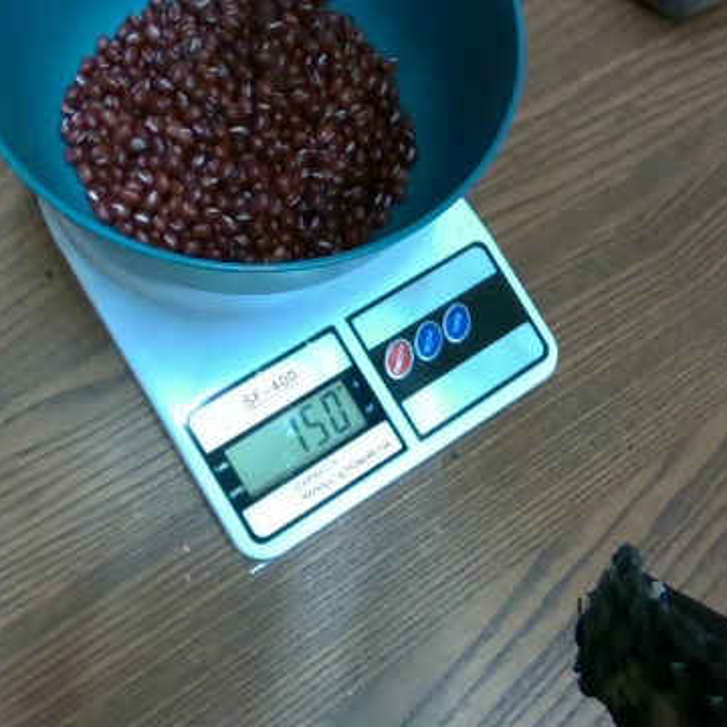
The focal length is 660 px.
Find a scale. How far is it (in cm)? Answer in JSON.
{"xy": [437, 374], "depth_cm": 25.8}
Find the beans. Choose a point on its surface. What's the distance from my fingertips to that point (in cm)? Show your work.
Where the fingertips would meet: at (283, 598), depth ≈ 9.5 cm
Beans: at (237, 132), depth ≈ 22.7 cm
Forward = object depth - fingertip depth = 22.7 - 9.5 = 13.2 cm
Right of the fingertips ≈ -1.7 cm
Down from the fingertips ≈ -11.5 cm
Total distance = sqrt(forward^2 + right^2 + down^2) = sqrt(13.2^2 + (-1.7)^2 + (-11.5)^2) = 17.6 cm
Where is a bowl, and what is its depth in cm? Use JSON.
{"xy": [5, 81], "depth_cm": 19.9}
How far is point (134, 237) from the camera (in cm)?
22.2
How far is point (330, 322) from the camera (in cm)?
25.4
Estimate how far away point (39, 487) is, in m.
0.248
